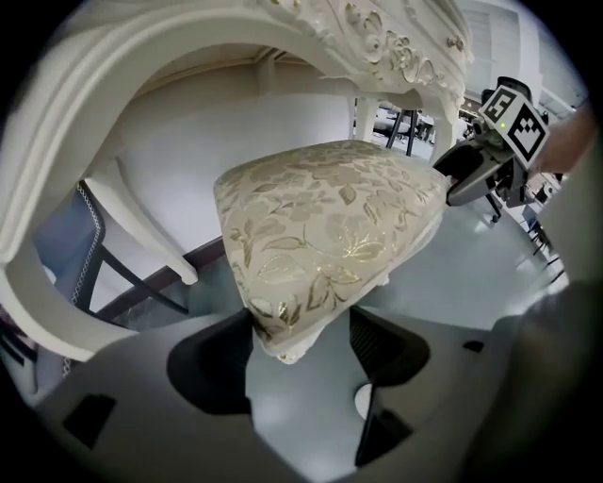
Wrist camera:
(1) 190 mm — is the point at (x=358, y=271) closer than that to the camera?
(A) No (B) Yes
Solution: B
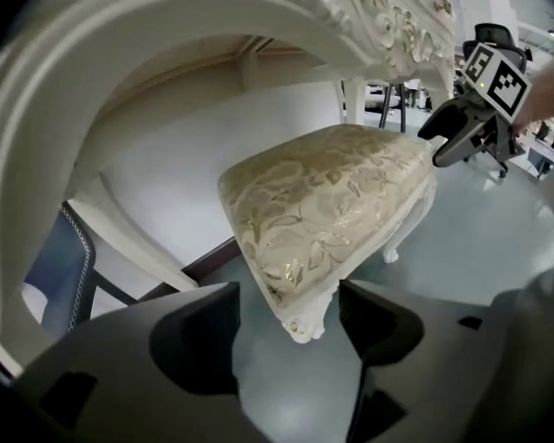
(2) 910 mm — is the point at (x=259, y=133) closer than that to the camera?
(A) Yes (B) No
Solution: A
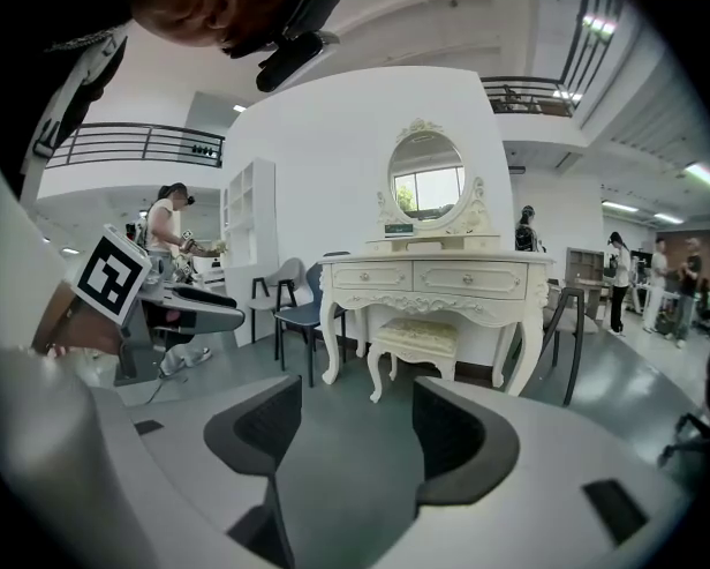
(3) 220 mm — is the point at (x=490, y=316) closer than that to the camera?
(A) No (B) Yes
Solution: A
